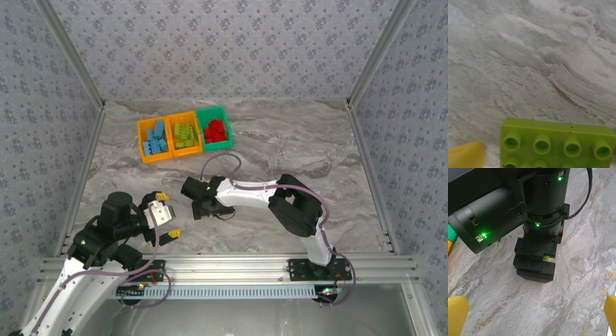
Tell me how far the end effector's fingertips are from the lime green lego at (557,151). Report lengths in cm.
1.0 cm.

